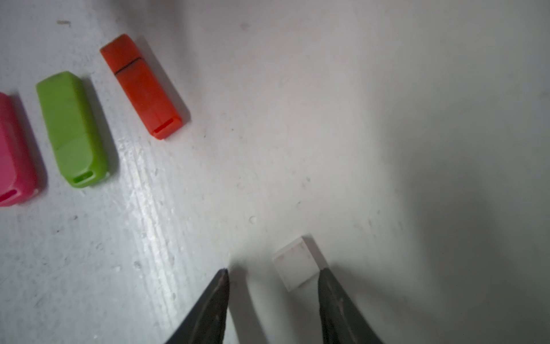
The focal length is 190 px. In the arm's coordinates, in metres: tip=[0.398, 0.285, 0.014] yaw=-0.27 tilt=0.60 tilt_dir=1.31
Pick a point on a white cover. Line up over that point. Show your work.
White cover: pixel (297, 261)
Spot straight below the gripper: (274, 279)
Offset right in the image ≈ 0.011 m
Offset up in the image ≈ 0.007 m
Image right, in the arm's axes = (cos(yaw), sin(yaw)) = (cos(-0.27), sin(-0.27)) = (0.964, -0.267)
Image up, in the arm's axes = (-sin(yaw), cos(yaw)) = (0.267, 0.964)
Move = offset right × image right + offset up × image up = 0.011 × (0.964, -0.267) + 0.007 × (0.267, 0.964) = (0.012, 0.004) m
New position = tip + move = (0.398, 0.285) + (0.012, 0.004) = (0.410, 0.289) m
Distance to move = √(0.012² + 0.004²) = 0.013 m
Lined up already (within 0.02 m)? 0.013 < 0.02, so yes
